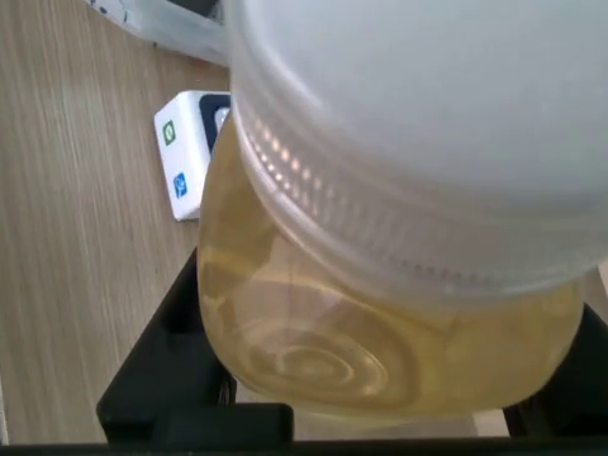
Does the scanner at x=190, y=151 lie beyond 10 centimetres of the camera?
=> yes
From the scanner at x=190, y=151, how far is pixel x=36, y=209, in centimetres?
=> around 11.5 centimetres
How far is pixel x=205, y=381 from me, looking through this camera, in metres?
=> around 0.073 metres
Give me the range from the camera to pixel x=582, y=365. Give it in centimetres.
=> around 6.9 centimetres
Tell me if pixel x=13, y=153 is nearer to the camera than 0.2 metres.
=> no
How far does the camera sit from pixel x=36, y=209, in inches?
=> around 11.6 inches
